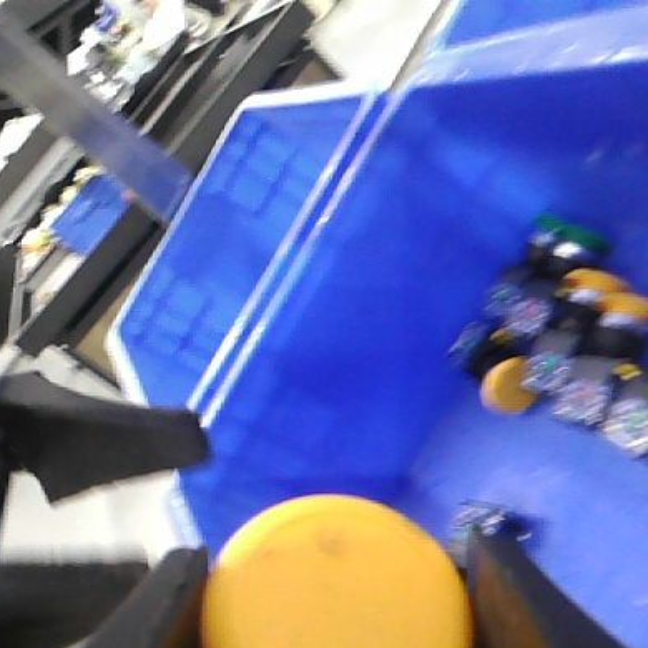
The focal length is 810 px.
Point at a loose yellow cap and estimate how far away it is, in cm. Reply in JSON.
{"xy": [510, 387], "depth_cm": 53.3}
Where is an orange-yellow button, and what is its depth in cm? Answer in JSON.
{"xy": [338, 638], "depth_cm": 10.5}
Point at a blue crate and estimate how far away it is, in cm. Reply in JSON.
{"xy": [595, 200], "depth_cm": 52.1}
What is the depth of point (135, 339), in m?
1.001
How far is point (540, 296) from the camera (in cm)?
54.4
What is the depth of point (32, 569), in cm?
23.7
